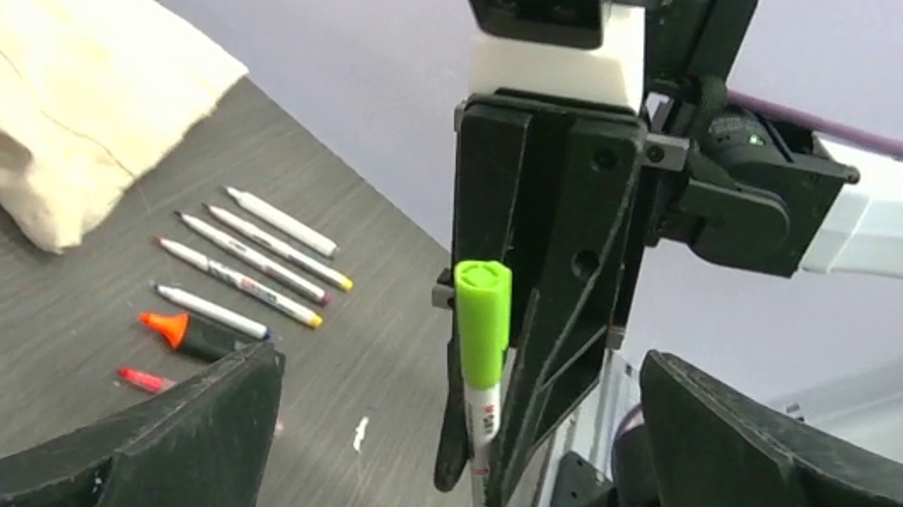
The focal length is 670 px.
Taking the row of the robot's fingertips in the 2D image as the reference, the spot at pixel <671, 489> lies below it.
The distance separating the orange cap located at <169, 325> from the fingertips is 33.5 cm.
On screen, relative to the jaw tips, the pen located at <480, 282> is higher.
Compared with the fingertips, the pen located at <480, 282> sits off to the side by 0.5 cm right.
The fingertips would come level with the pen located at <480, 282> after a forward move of 1.9 cm.
